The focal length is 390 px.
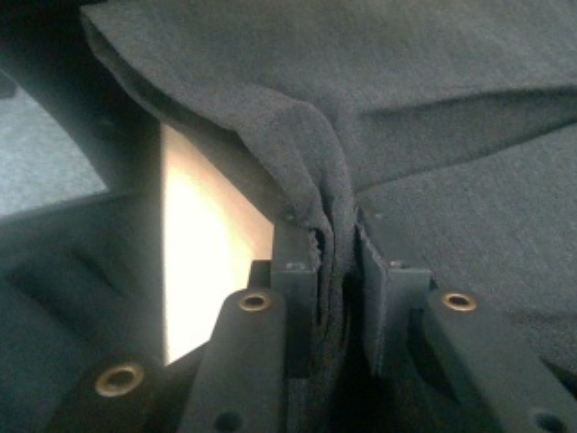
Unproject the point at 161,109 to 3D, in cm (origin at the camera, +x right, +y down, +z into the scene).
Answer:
(-4.1, -3.5, 12.8)

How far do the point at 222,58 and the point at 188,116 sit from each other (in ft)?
0.106

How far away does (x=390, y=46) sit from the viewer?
15.0 centimetres

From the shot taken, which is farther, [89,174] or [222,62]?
[89,174]

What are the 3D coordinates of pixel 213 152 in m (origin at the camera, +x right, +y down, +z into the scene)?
(-0.023, -0.020, 0.120)

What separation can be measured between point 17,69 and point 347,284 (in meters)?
0.221

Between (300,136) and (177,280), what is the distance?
5.8cm

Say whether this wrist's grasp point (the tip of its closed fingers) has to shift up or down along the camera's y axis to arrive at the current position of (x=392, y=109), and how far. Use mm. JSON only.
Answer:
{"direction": "up", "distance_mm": 43}

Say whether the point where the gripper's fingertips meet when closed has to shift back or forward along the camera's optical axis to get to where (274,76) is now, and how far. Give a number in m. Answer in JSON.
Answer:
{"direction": "forward", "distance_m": 0.031}

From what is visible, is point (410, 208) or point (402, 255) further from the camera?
point (410, 208)

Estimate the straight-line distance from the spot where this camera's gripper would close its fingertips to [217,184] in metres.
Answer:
0.036

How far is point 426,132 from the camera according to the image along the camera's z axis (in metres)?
0.134

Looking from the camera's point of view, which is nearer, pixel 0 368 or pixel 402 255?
pixel 402 255

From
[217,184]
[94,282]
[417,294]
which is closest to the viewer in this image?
[417,294]

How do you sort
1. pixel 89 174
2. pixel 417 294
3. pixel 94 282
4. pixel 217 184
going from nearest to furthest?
pixel 417 294 < pixel 217 184 < pixel 94 282 < pixel 89 174

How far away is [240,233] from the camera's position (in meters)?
0.106

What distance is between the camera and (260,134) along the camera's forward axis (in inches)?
4.05

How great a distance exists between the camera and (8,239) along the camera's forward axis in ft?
0.796

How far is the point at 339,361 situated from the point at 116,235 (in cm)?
14.3

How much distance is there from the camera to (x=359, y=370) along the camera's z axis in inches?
3.44

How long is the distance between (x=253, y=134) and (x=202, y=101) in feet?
0.099

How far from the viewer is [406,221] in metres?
0.115

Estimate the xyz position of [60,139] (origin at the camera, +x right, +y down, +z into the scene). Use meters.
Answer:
(-0.509, -0.171, 0.882)

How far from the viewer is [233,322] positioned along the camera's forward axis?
2.56 inches

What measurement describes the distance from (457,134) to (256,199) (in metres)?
0.076

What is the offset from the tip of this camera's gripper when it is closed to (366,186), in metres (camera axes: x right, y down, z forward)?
(0.014, -0.016, 0.013)

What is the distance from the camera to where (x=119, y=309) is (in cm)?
16.2
